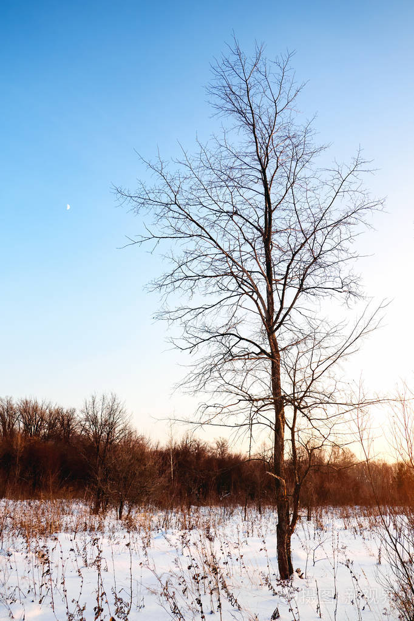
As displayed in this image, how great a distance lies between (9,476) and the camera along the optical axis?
2931cm

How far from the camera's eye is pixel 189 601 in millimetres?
5703

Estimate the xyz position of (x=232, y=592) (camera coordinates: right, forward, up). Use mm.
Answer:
(389, 5930, -4259)

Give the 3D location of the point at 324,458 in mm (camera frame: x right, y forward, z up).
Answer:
(2601, 8703, -3280)

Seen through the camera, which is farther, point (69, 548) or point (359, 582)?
point (69, 548)

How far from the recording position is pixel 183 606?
17.4 ft

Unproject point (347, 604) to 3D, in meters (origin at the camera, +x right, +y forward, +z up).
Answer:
(2.05, 5.74, -4.30)

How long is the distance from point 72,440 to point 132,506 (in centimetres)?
3046

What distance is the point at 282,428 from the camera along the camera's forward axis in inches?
270

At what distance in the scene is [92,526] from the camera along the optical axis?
1219 centimetres

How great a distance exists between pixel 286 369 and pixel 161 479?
65.7 ft

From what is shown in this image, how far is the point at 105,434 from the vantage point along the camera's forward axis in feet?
60.8

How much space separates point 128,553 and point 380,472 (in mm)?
6450

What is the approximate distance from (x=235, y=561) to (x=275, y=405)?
399 centimetres

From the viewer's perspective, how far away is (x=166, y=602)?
18.2 ft

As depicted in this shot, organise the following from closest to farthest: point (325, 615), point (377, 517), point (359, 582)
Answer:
point (325, 615) → point (359, 582) → point (377, 517)

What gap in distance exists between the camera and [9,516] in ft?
39.7

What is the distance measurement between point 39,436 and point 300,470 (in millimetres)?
47766

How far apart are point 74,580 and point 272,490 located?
22.0 metres

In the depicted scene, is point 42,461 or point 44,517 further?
point 42,461

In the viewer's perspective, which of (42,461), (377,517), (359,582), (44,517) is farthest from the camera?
(42,461)

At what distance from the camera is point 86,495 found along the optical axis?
21.5 m

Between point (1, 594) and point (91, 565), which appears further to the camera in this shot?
point (91, 565)
